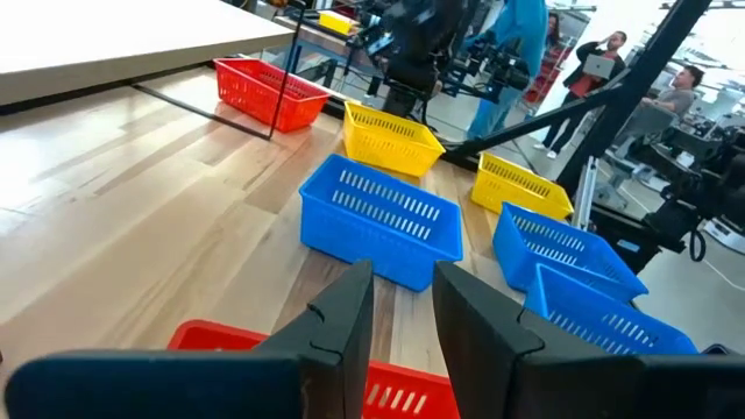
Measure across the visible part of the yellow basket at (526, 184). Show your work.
Actual size ≈ 16.0 cm
Edge pixels: (477, 176), (567, 214)
Size in the image = √((567 - 477)² + (214 - 176)²) = 98 px
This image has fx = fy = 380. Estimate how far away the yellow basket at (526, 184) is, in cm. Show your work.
Depth = focal length · actual size / size in the image = 380 · 16.0 / 98 = 62.0 cm
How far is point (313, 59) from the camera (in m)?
2.74
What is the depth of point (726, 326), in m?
1.98
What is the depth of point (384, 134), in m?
0.57
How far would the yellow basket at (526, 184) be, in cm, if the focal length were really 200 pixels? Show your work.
Depth = focal length · actual size / size in the image = 200 · 16.0 / 98 = 32.7 cm
